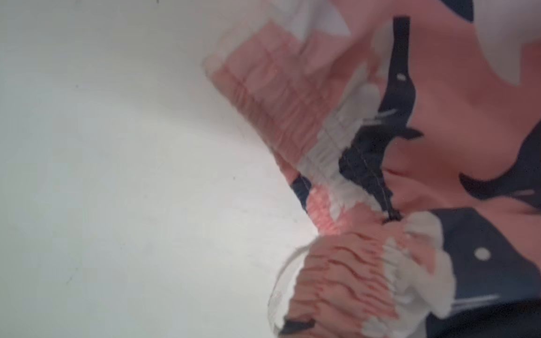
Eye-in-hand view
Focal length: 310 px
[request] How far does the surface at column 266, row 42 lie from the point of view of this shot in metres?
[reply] It's about 0.131 meters away.
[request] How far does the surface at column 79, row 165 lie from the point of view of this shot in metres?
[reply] It's about 0.181 meters away.
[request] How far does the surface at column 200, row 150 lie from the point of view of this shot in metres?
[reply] It's about 0.165 meters away.
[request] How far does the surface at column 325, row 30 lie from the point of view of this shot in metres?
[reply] It's about 0.128 meters away.
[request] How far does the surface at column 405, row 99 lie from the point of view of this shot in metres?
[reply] It's about 0.128 meters away.
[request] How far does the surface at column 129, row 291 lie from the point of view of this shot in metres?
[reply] It's about 0.199 meters away.
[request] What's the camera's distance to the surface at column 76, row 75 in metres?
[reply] 0.168 meters.
